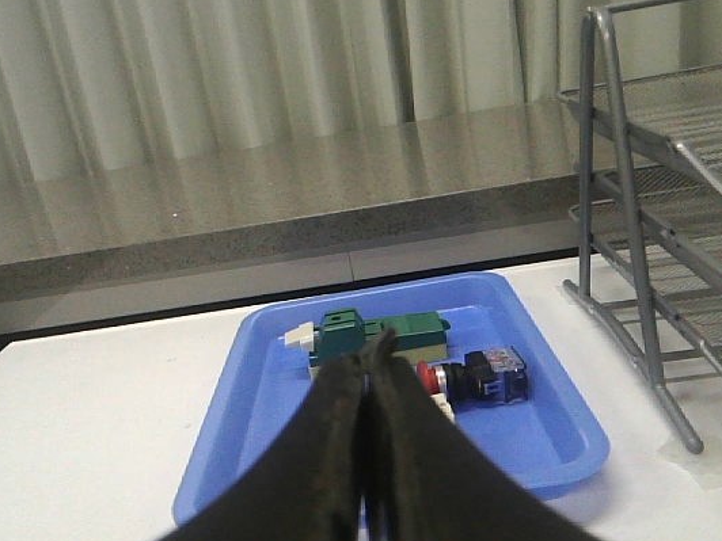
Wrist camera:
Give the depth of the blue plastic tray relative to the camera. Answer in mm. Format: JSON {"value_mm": 438}
